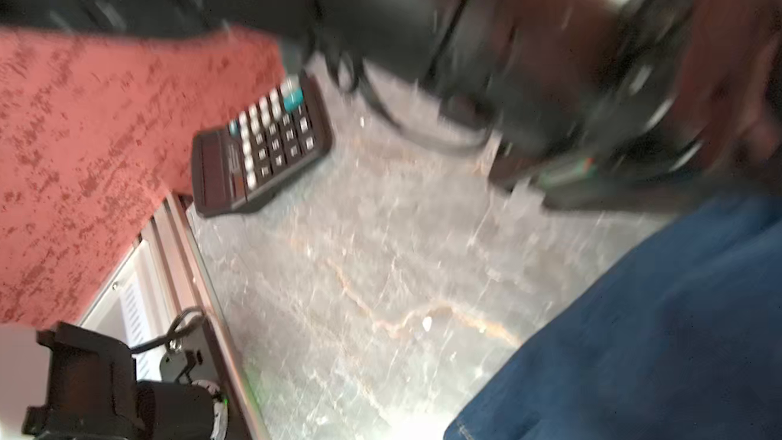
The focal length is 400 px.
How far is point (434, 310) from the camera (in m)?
0.27
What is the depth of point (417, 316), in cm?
27.2
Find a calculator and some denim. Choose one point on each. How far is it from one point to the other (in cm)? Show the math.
Calculator: at (246, 159), depth ≈ 40.3 cm
Denim: at (774, 427), depth ≈ 14.8 cm
Offset in the image plane ≈ 32.3 cm
Depth offset = 40.3 - 14.8 = 25.5 cm
Distance = √(offset in the image plane² + depth offset²) = √(32.3² + 25.5²) = 41.2 cm
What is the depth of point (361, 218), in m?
0.33
